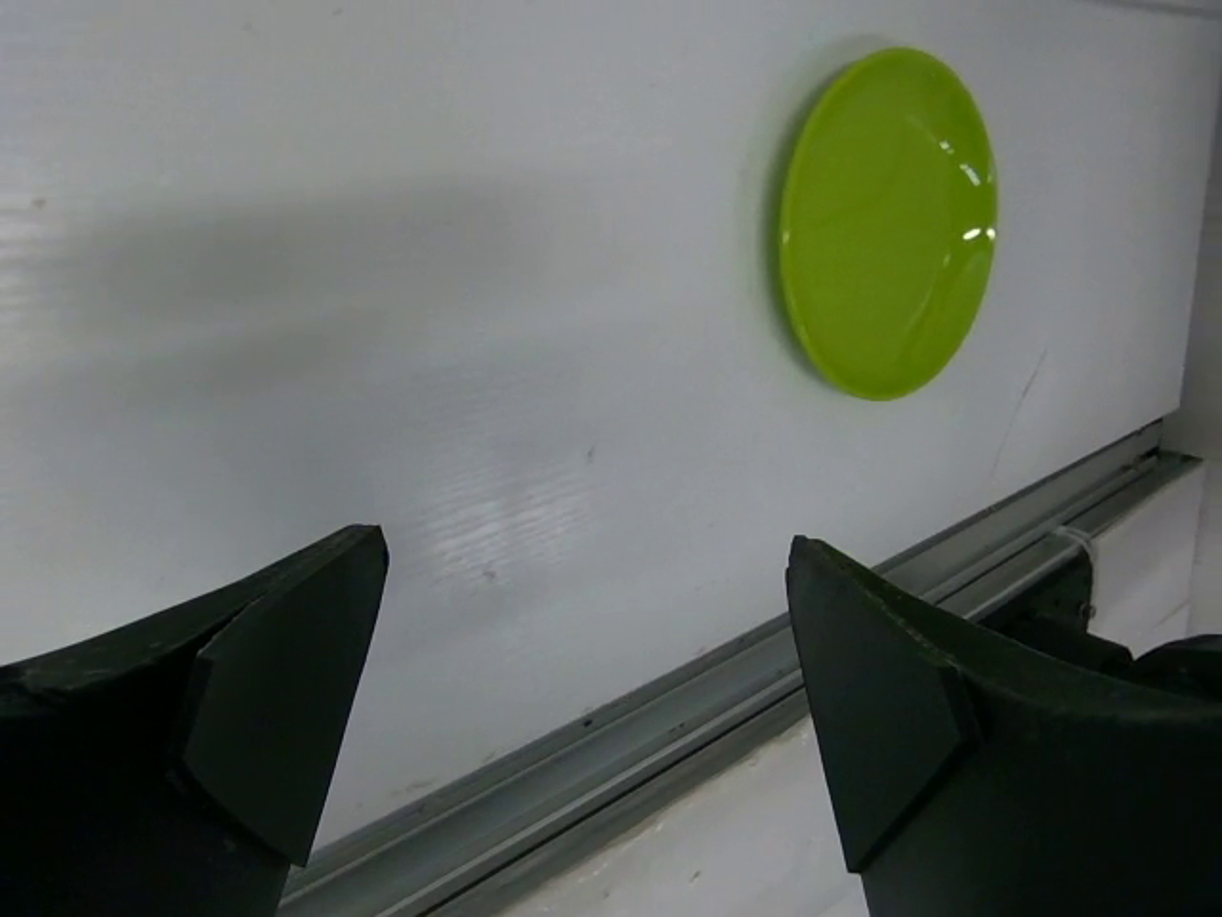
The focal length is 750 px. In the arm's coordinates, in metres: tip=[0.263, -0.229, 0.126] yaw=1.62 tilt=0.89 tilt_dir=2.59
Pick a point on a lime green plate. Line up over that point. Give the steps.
Lime green plate: pixel (888, 201)
Where the gripper would land: (390, 460)
Offset right in the image ≈ 0.233 m
Offset up in the image ≈ 0.101 m
Image right, in the arm's axes = (cos(yaw), sin(yaw)) = (cos(1.62), sin(1.62)) = (-0.049, 0.999)
Image up, in the arm's axes = (-sin(yaw), cos(yaw)) = (-0.999, -0.049)
Move = offset right * image right + offset up * image up = 0.233 * (-0.049, 0.999) + 0.101 * (-0.999, -0.049) = (-0.112, 0.228) m
New position = tip + move = (0.263, -0.229) + (-0.112, 0.228) = (0.151, -0.001) m
Length of the move = sqrt((-0.112)^2 + 0.228^2) = 0.254 m
Lined up before the move (within 0.02 m)? 0.254 >= 0.02, so no
